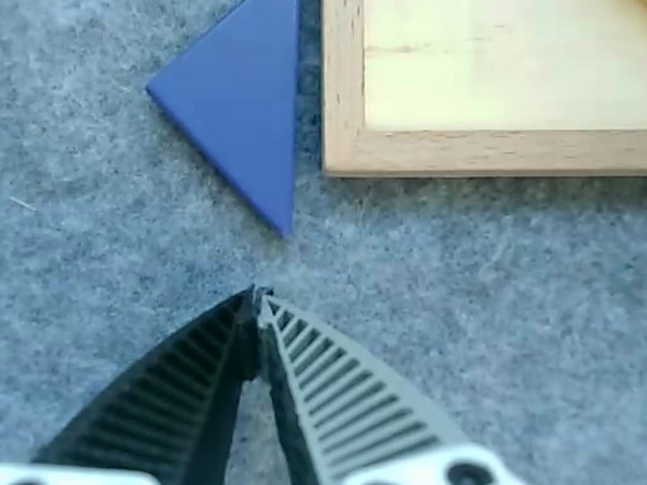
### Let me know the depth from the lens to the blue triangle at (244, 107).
12.5 centimeters

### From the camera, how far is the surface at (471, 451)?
7.8 centimeters

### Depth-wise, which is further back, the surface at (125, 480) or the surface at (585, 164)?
the surface at (585, 164)

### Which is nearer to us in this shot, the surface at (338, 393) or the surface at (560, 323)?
the surface at (338, 393)

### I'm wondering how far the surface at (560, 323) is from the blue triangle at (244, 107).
8.8 centimeters

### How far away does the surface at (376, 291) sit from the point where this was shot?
13.5 centimeters

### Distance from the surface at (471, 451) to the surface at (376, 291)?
5.9 centimeters

